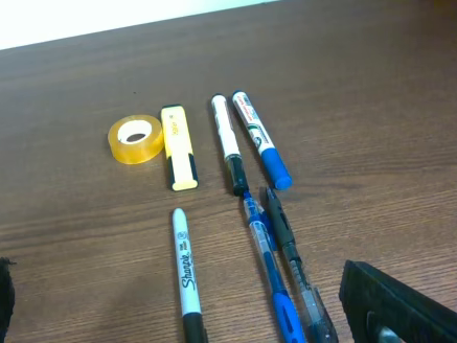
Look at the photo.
(1) On which side, left or right, of the fingers is the glossy tape roll located at <135, 138>?
Solution: Left
(2) my fingertips and the yellow highlighter located at <178, 146>, less than 10 cm apart? Write 1 for yes and 0 for no.
Solution: 0
(3) Report the distance the glossy tape roll located at <135, 138> lies ahead of the fingertips along the gripper's heading.
Solution: 25 cm
